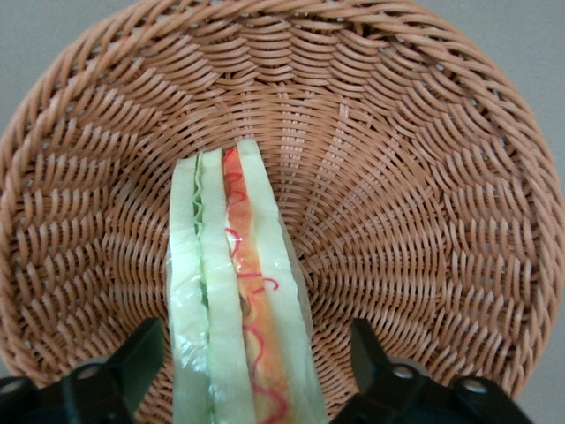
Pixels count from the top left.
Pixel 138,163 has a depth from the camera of 20.3 cm.
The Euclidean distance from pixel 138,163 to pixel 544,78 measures 24.5 cm.
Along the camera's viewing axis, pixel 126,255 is 21.2 cm out.
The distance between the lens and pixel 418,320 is 22.5 cm.
